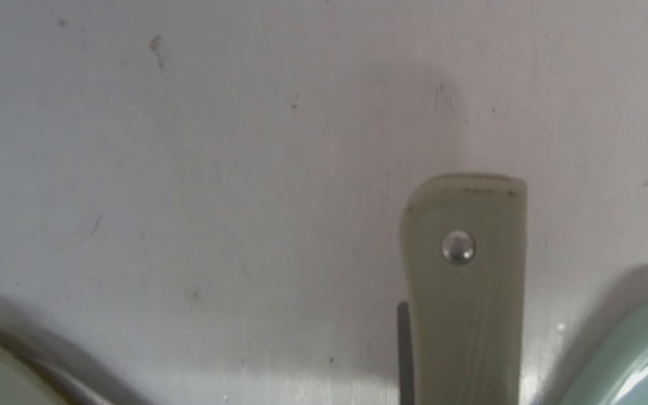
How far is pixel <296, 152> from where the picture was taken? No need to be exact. 0.10 metres
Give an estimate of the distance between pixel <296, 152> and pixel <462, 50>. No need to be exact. 0.04 metres
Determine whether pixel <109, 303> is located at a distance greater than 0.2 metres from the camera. no
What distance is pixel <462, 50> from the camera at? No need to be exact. 0.09 metres
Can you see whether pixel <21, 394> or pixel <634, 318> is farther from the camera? pixel <21, 394>
